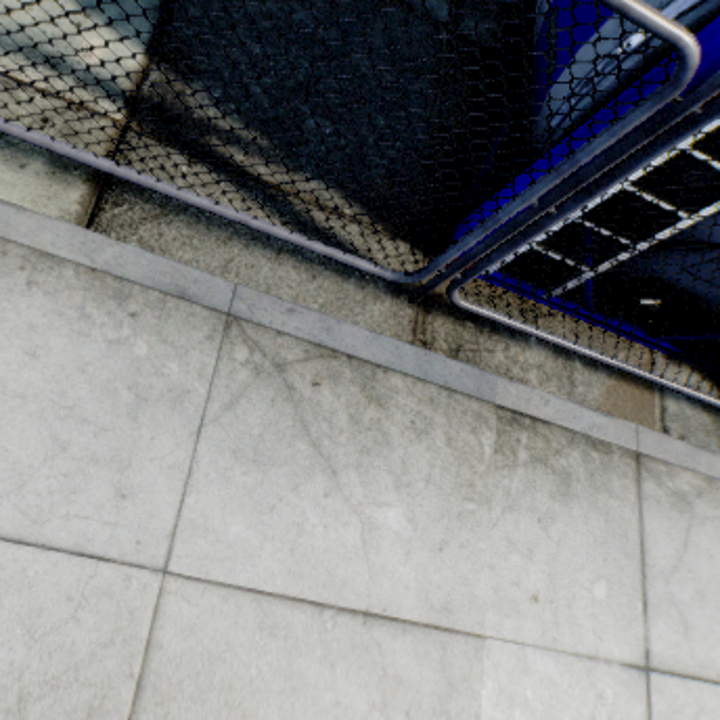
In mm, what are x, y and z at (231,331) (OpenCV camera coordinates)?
(-698, -156, 3543)

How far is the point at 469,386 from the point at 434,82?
232cm

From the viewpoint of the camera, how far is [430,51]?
16.3 ft

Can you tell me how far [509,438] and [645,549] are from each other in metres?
1.18

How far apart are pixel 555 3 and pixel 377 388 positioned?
2.69 m

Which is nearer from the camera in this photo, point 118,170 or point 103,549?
point 103,549

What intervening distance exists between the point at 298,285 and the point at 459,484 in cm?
147

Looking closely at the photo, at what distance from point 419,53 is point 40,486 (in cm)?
394

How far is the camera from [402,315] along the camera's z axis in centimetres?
411

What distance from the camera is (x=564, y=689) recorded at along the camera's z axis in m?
3.85

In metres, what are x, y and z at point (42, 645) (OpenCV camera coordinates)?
(-1.31, 1.17, 2.74)

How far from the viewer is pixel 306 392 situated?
365 centimetres

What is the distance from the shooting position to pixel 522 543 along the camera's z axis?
4013 millimetres

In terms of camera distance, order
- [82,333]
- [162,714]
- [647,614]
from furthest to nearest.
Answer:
[647,614]
[82,333]
[162,714]

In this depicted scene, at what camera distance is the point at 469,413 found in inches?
162

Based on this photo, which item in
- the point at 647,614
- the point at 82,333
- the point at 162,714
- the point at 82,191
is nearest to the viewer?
the point at 162,714

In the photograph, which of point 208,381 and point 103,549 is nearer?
point 103,549

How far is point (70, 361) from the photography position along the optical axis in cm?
311

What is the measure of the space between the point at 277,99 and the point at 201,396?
202 centimetres

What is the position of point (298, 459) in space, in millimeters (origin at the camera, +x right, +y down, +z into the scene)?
(-333, 512, 3508)

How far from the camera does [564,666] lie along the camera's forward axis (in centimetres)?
389

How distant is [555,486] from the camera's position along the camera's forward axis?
4.26 m

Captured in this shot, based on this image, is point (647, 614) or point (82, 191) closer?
point (82, 191)
